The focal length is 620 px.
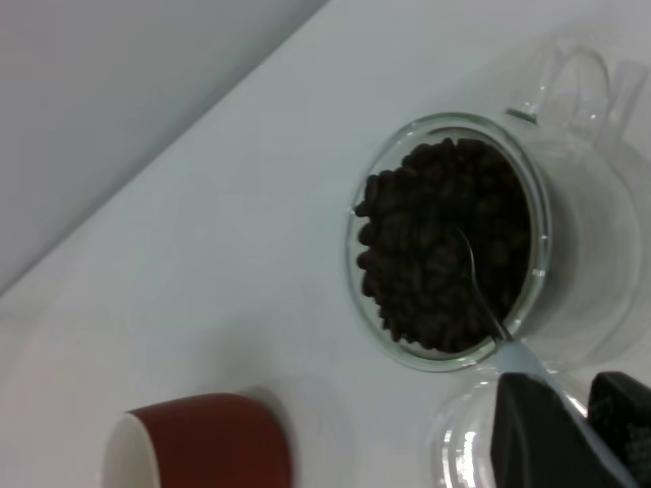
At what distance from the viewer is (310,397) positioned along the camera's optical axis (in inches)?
14.27

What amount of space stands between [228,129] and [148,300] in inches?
6.71

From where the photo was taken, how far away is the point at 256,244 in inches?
16.45

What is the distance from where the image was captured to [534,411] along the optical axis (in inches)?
4.17

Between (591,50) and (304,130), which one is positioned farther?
(304,130)

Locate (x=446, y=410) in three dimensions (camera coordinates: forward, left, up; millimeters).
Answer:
(290, -59, -75)

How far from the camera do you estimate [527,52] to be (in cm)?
27.5

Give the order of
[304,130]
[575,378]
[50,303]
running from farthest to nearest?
[50,303], [304,130], [575,378]

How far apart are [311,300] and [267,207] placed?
7.9 centimetres

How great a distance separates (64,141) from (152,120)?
8.0 cm

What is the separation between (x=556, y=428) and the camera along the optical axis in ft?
0.330

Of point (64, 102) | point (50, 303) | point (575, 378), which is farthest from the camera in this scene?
point (50, 303)

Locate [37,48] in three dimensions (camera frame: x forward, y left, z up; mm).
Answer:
(416, 188, 134)

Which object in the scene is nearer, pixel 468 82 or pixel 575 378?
pixel 575 378

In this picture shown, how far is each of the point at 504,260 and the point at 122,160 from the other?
17.33 inches

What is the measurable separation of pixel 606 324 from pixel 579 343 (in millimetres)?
13

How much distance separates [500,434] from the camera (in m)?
0.123

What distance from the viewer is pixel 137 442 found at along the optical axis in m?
0.353

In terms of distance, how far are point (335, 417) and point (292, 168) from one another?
0.156 m

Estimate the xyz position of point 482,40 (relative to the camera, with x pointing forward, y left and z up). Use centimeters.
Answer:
(29.4, -7.7, 9.9)

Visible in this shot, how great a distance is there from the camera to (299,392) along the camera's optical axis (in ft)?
1.216

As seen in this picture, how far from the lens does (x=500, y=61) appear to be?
0.935 ft

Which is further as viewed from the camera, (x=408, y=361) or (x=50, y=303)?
(x=50, y=303)
